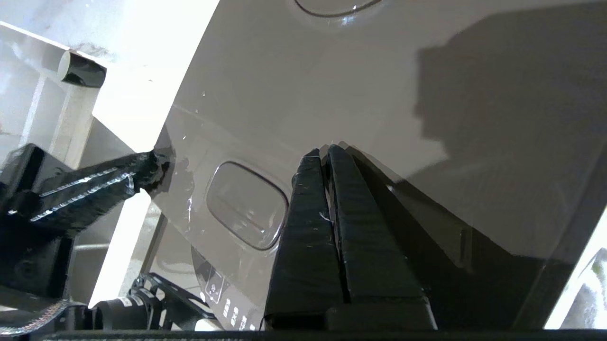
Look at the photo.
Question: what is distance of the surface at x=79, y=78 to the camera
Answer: 90.1 cm

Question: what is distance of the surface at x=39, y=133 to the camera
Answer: 97.7 cm

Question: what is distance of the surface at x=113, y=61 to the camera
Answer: 53.9 cm

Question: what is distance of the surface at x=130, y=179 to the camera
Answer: 19.0 cm

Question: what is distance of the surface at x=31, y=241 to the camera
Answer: 19.2 cm

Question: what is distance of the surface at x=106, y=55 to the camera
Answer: 53.0 cm

